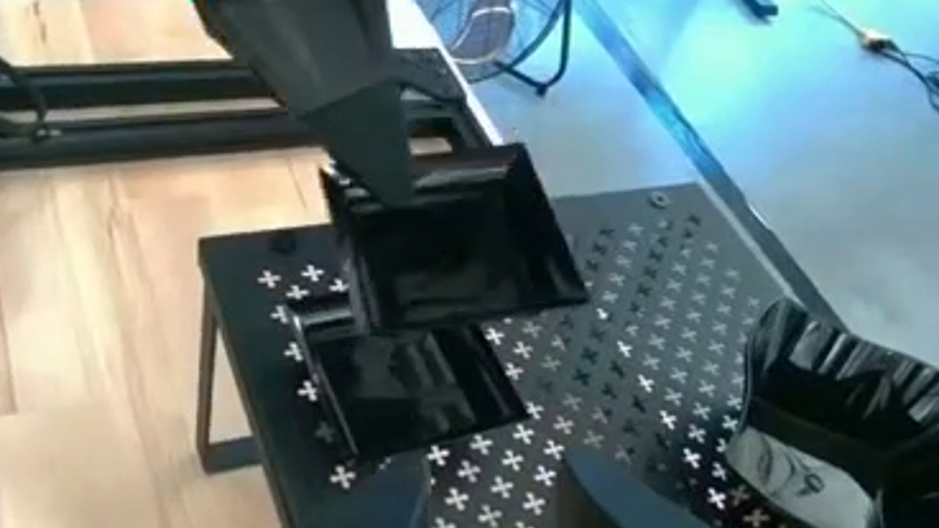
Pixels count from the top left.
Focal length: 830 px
What distance along the pointing axis separates the jaws from the square plate @ [450, 248]? Answer in a sentence. Depth-wise, along the approach, the square plate @ [450, 248] lies in front of the fingers by 15.2 cm.
Fingertips to the wavy plate @ [871, 457], what's the distance? Answer in a sentence. From the end effector fingertips to the wavy plate @ [871, 457] it is 22.6 cm.
Please report the left/right offset of the square plate @ [450, 248] from the gripper. Answer in a sentence. In the left-right direction, the square plate @ [450, 248] is displaced from the claw by 0.4 cm left.
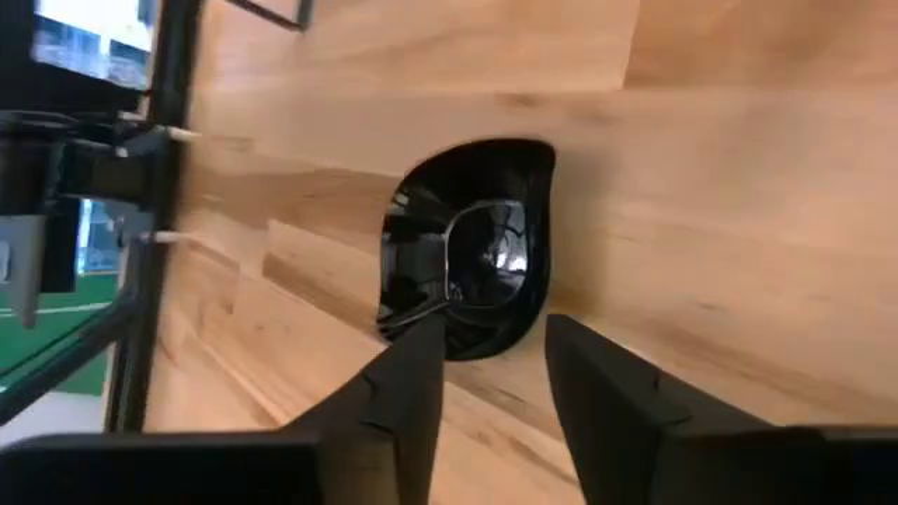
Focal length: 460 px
What distance along the pointing axis separates the jaws from the plate @ [470, 253]? Answer in a sentence. Depth-wise, along the approach, the plate @ [470, 253] lies in front of the fingers by 7.0 cm.
Please report the left/right offset of the plate @ [470, 253] from the gripper. Answer in a sentence. In the left-right direction, the plate @ [470, 253] is displaced from the claw by 0.6 cm left.
